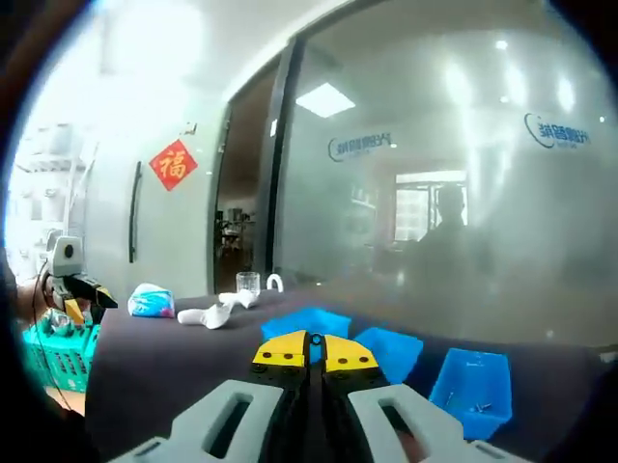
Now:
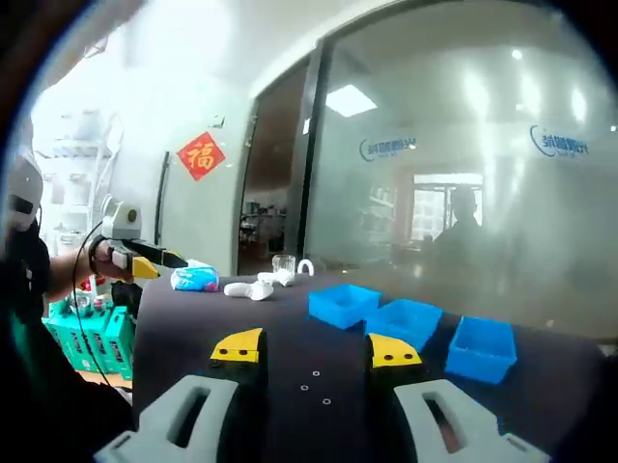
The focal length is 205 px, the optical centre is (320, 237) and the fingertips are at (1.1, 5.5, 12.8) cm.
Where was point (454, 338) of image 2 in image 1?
[439, 377]
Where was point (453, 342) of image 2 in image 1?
[437, 383]
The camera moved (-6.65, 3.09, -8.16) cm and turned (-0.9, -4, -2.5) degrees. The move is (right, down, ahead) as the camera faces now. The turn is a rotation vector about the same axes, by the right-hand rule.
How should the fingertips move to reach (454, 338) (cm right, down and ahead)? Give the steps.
In image 1: (439, 377)
Lens distortion: too large to triangulate
Estimated depth ≈ 25.2 cm
Right of the camera ≈ 21.9 cm
Down from the camera ≈ 16.4 cm
From the fingertips = (right, down, depth) − fingertips = (21.9, 16.4, 25.2) − (1.1, 5.5, 12.8) = (20.8, 10.9, 12.4) cm
Between the fingers? no
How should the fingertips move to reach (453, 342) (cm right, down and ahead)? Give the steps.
In image 1: (437, 383)
Lens distortion: too large to triangulate
Estimated depth ≈ 24.0 cm
Right of the camera ≈ 20.9 cm
Down from the camera ≈ 16.5 cm
From the fingertips = (right, down, depth) − fingertips = (20.9, 16.5, 24.0) − (1.1, 5.5, 12.8) = (19.8, 11.0, 11.2) cm
Between the fingers? no
